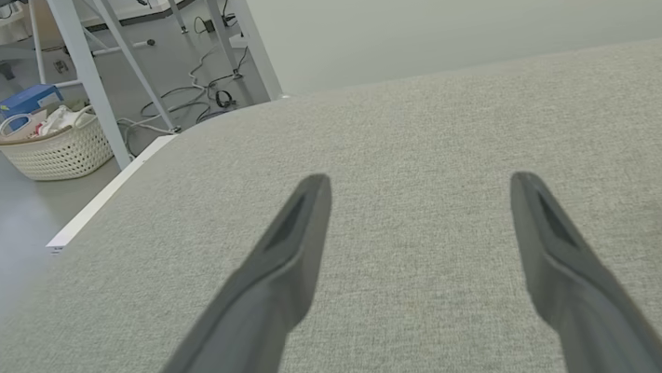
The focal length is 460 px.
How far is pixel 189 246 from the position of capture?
34.9 cm

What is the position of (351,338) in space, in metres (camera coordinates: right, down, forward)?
(0.011, 0.078, 0.242)

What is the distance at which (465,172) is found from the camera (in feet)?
1.01

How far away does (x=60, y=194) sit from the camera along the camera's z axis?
1468 millimetres

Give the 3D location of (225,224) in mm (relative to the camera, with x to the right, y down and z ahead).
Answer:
(-76, 27, 356)

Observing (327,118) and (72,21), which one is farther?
(72,21)

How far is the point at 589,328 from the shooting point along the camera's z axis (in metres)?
0.07

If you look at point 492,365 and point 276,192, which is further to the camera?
point 276,192

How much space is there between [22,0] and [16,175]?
1265 mm

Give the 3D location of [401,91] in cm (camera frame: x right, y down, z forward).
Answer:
(7.2, -9.7, 45.4)

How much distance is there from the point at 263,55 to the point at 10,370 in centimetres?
60.6

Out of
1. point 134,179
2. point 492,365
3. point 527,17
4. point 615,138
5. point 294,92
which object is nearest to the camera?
point 492,365

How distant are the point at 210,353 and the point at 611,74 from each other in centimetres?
40.4

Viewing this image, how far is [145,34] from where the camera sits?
268.4 centimetres

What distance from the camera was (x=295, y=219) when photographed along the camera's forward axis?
0.09 m

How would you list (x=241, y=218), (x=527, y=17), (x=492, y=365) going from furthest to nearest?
(x=527, y=17) → (x=241, y=218) → (x=492, y=365)

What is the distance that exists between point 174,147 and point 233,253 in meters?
0.25

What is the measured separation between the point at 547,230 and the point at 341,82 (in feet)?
2.43

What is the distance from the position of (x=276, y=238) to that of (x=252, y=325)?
2.0 cm

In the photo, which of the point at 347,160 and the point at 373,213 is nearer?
the point at 373,213

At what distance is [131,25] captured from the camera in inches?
110.63

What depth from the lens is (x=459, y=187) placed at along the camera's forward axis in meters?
0.30

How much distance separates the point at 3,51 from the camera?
2.65 m
